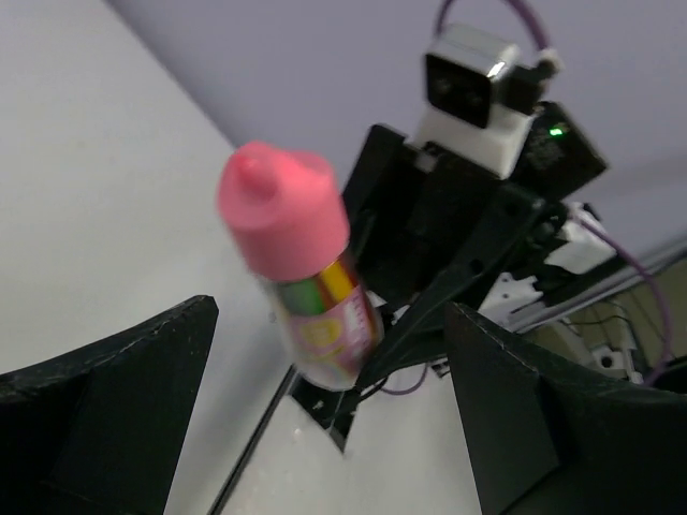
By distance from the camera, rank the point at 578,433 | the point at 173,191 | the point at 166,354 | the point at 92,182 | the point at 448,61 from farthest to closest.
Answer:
the point at 173,191 > the point at 92,182 > the point at 448,61 > the point at 166,354 > the point at 578,433

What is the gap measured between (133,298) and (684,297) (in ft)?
6.506

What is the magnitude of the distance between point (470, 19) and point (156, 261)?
58.6 cm

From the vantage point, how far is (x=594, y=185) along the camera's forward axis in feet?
2.308

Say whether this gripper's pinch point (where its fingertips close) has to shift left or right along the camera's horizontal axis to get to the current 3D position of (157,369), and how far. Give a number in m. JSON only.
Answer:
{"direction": "left", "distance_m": 0.041}

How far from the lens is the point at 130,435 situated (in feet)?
0.308

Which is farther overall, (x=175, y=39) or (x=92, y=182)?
(x=175, y=39)

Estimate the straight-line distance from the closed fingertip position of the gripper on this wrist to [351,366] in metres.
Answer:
0.061

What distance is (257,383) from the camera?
1.781 ft

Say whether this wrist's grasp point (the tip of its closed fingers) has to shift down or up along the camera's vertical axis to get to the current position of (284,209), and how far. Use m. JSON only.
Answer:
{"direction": "up", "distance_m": 0.033}

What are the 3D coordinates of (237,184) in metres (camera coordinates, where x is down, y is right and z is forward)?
(-0.025, -0.035, 0.138)

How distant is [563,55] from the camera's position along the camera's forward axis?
2.080 feet

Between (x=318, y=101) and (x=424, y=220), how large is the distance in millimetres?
594

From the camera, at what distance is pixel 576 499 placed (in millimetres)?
68

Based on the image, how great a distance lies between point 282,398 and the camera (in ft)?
1.835

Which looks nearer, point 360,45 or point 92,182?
point 92,182

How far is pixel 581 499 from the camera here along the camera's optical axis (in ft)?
0.220

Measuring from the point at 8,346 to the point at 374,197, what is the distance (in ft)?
1.130

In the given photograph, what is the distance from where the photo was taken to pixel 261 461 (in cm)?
48.3

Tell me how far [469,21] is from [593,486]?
0.732 m

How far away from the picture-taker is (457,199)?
0.235 m

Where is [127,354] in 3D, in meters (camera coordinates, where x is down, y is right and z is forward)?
(0.021, -0.048, 0.093)

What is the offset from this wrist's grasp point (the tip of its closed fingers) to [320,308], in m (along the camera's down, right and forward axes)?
(0.002, -0.003, 0.022)

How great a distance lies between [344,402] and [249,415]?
18.3cm

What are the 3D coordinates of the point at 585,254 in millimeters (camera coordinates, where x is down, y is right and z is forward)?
(-8, 278, 480)

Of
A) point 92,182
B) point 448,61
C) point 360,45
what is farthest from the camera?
point 360,45
